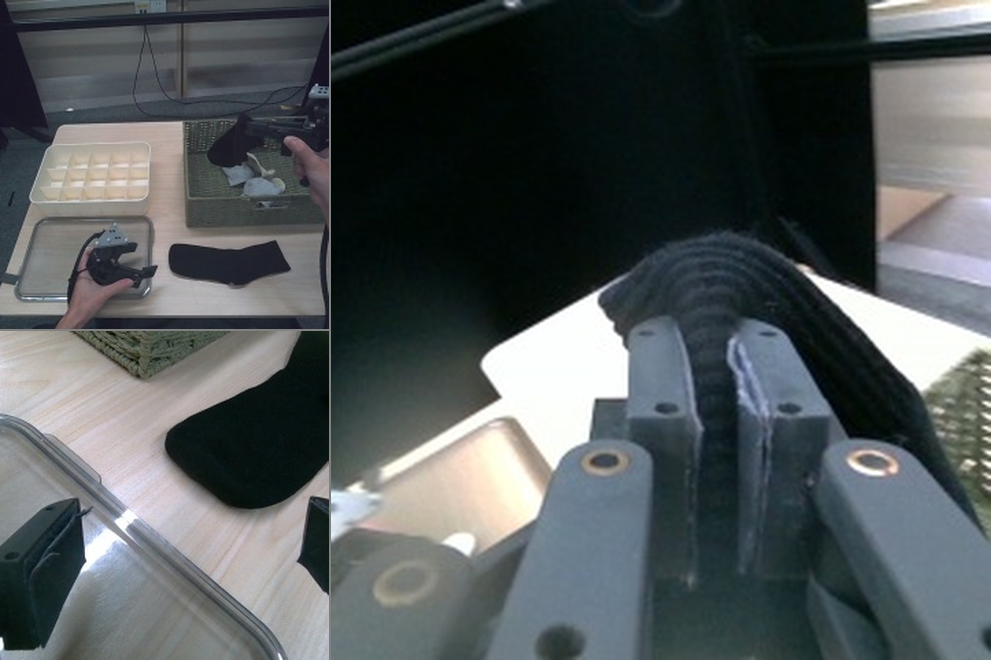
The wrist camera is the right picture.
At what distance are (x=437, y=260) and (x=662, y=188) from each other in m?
0.612

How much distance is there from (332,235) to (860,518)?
53.93 inches

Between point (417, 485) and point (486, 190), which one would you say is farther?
point (486, 190)

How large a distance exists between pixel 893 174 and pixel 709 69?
0.646 m

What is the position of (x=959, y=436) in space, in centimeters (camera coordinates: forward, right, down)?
(36.6, 18.2, 6.5)

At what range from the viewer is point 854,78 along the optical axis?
1.275 m

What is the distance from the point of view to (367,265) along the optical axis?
4.189 feet

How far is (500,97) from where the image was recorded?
131.1 cm

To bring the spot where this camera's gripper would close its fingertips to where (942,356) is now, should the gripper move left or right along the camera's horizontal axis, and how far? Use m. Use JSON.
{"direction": "right", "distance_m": 0.236}

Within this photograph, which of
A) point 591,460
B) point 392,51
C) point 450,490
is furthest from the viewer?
point 392,51

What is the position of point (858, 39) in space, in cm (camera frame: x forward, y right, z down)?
(122.7, 40.4, -59.7)

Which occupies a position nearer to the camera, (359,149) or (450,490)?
(450,490)

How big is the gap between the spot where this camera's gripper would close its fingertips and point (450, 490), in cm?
51.8

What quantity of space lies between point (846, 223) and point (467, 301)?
96.4cm

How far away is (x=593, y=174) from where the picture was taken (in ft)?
4.877

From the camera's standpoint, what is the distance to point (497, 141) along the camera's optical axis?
1.338 m

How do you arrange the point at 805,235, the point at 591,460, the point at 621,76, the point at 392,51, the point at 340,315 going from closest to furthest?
the point at 591,460
the point at 392,51
the point at 340,315
the point at 621,76
the point at 805,235

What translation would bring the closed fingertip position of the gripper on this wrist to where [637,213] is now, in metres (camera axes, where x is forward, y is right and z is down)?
(1.472, -0.069, -0.316)

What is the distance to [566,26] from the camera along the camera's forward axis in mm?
1340

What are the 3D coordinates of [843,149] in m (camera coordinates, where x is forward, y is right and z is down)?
(1.404, 0.428, -0.423)

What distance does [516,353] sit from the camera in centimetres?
61.0

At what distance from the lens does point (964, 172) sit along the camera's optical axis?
1.591m

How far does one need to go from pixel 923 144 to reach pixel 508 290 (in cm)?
118.5

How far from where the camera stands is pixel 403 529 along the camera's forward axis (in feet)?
1.761

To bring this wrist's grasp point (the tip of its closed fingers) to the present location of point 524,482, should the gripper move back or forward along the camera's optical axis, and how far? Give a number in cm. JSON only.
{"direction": "forward", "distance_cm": 42.8}

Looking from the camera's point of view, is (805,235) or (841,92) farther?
(805,235)

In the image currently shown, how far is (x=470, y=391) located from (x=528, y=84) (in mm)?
753
